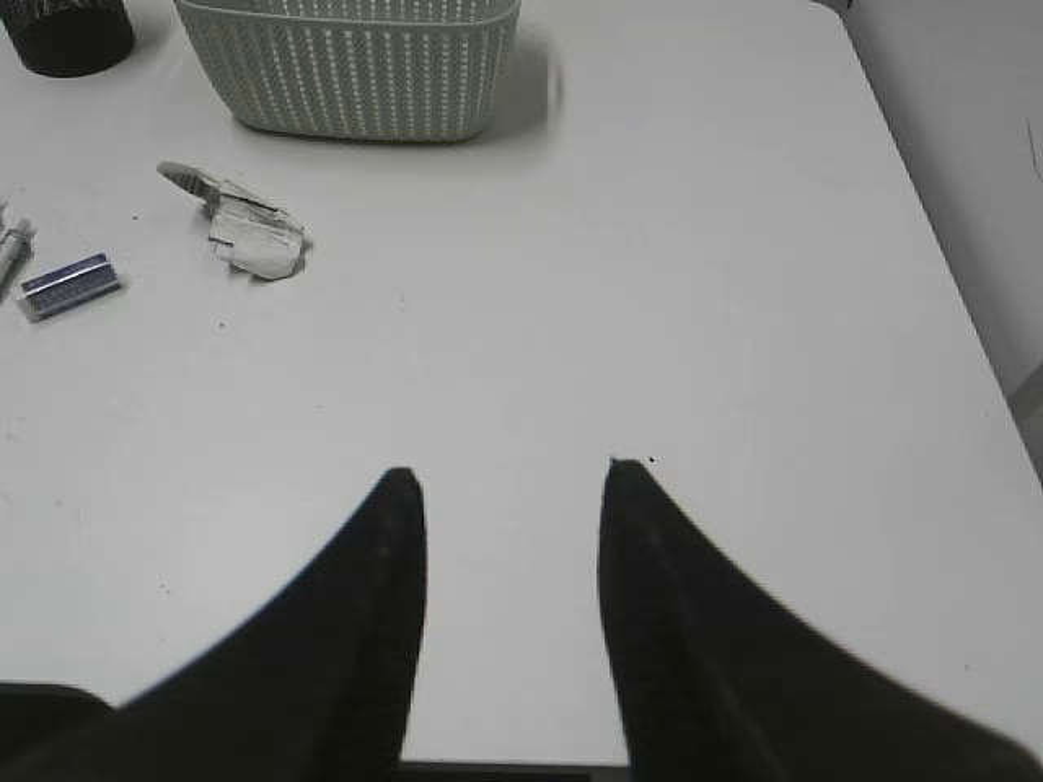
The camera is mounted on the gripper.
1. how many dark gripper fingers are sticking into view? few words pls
Two gripper fingers
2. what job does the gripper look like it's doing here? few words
Probably tidying up the table
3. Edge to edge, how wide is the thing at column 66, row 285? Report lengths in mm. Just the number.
20
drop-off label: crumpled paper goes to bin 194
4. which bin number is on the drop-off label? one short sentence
The label says bin 194.
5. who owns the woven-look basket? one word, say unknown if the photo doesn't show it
Unknown
